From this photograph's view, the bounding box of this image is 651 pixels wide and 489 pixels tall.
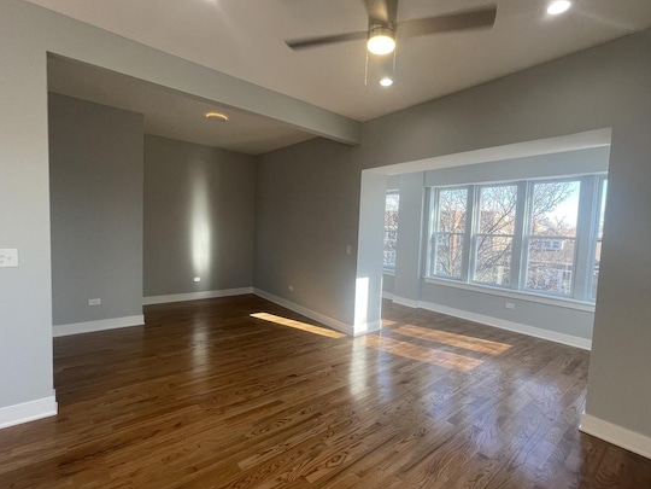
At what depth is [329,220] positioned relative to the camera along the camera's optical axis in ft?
16.1

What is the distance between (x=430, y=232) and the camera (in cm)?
617

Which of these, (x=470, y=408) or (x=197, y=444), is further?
(x=470, y=408)

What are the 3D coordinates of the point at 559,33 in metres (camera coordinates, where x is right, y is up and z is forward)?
(1.64, 1.47, 2.20)

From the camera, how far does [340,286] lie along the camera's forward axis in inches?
184

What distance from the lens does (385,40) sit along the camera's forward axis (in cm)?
176

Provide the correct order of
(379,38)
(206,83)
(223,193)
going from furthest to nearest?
(223,193)
(206,83)
(379,38)

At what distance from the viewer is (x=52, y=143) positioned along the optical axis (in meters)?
4.05

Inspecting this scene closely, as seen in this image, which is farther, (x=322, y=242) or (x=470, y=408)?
(x=322, y=242)

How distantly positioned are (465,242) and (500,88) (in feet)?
10.5

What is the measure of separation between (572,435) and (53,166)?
5.84 metres

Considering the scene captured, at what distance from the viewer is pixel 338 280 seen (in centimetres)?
472

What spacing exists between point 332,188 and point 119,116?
291cm

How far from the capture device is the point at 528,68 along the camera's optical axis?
2672 mm

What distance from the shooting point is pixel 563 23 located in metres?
2.10

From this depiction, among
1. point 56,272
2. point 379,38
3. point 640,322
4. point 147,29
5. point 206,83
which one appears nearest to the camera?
point 379,38

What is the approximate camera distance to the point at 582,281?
4.23 m

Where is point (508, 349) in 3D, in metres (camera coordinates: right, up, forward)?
(2.31, -1.32, 3.97)

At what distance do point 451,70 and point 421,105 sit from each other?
78cm

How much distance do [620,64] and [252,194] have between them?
593cm

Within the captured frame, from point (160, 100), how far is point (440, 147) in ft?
10.8

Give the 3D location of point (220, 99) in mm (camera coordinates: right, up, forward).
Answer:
(-963, 1337, 3121)
